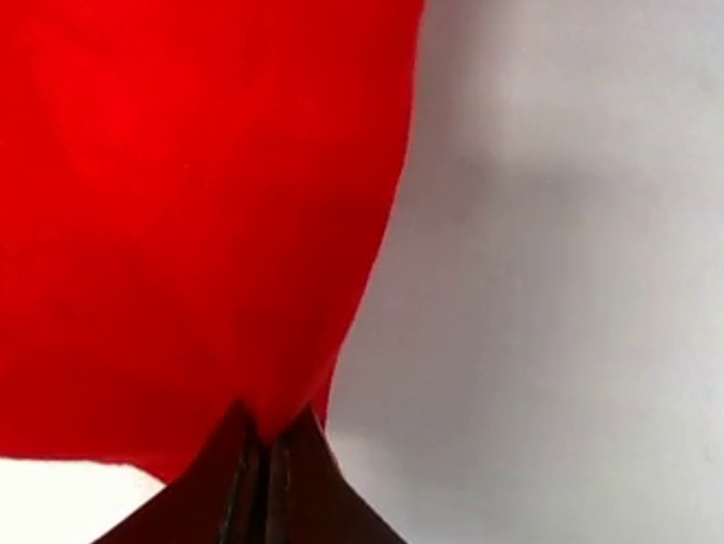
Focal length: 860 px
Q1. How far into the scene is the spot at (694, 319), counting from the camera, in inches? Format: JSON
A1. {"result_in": 6.5}

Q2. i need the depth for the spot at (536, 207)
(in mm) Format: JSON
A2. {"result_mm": 161}

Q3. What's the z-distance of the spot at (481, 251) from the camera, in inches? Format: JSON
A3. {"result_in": 6.6}

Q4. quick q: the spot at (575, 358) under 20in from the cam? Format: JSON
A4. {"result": true}

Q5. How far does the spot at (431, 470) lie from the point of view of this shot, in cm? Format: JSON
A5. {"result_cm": 19.7}

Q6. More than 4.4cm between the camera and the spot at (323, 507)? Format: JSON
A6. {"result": true}

